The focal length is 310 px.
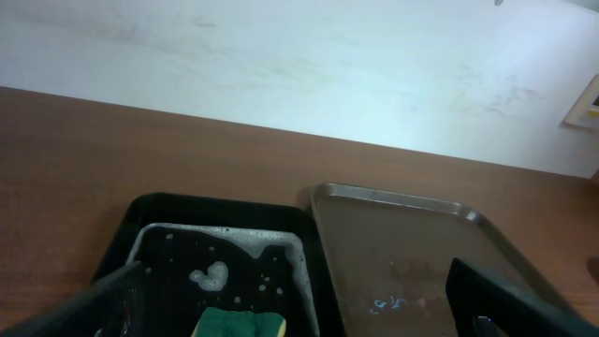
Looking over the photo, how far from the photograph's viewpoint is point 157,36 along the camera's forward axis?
52.4cm

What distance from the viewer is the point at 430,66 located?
1.985 ft

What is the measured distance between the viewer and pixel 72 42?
51.2cm

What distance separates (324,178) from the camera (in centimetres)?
50.9

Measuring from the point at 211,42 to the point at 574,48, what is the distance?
72.2cm

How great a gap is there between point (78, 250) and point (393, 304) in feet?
1.034

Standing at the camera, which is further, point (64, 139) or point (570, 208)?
point (570, 208)

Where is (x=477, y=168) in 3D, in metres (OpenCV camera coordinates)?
(0.424, -0.003, 0.724)

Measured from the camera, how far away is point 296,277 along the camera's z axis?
1.023 feet

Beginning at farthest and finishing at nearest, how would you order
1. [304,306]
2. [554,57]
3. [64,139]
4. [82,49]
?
[554,57] > [82,49] > [64,139] > [304,306]

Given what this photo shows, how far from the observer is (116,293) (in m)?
0.078

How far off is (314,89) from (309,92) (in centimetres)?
1.2

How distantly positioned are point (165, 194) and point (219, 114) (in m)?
0.320

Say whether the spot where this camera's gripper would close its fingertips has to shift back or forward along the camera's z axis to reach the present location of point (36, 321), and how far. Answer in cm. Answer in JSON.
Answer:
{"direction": "back", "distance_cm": 3.5}

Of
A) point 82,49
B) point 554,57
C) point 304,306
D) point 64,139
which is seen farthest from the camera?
point 554,57

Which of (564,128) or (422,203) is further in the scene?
(564,128)

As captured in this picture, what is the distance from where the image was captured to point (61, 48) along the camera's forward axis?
1.687 ft

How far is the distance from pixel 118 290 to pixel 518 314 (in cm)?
9.6

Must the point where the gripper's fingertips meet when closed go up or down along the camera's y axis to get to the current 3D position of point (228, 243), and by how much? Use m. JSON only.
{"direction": "down", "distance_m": 0.047}

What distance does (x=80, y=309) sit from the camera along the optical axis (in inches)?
2.61

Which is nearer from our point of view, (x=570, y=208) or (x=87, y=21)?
(x=87, y=21)

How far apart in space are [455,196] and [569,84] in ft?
1.273

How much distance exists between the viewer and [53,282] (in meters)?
0.252

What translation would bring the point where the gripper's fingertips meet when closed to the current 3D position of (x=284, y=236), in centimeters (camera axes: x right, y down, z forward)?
(-1.8, 4.5, 26.3)

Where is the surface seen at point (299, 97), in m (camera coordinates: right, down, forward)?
(-0.004, -0.144, 0.611)

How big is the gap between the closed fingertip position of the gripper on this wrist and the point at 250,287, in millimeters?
215

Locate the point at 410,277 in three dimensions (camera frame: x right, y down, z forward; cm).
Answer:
(12.9, 12.7, 35.5)
